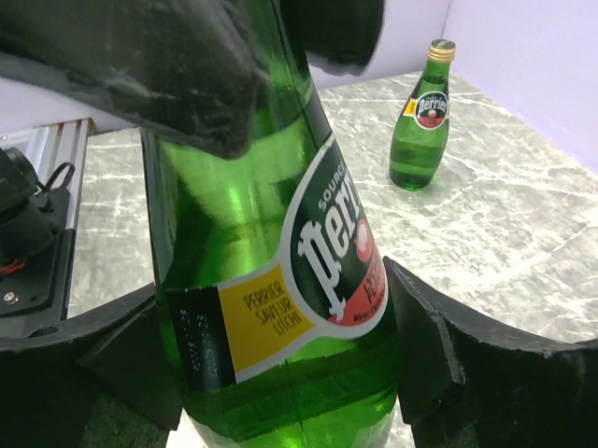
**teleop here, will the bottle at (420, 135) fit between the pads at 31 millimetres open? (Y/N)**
N.

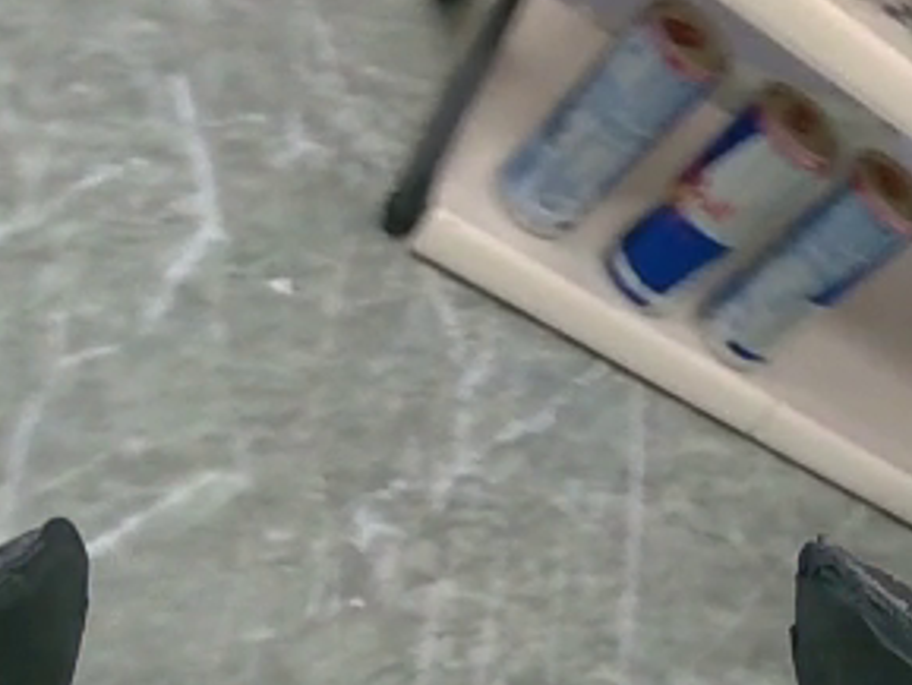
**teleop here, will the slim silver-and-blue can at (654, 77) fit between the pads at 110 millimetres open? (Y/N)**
Y.

